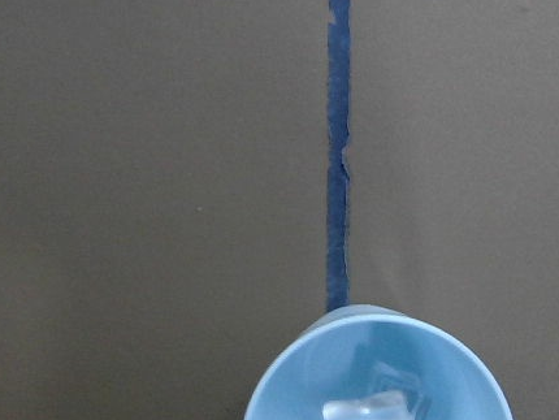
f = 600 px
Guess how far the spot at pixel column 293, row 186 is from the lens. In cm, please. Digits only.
25.4
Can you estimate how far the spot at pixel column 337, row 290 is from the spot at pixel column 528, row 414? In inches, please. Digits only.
3.7
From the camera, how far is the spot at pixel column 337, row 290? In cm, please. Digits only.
25.3
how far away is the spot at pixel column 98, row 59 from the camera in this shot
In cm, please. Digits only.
26.1
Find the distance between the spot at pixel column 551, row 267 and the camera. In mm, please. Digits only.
245
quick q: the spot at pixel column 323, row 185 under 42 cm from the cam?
yep
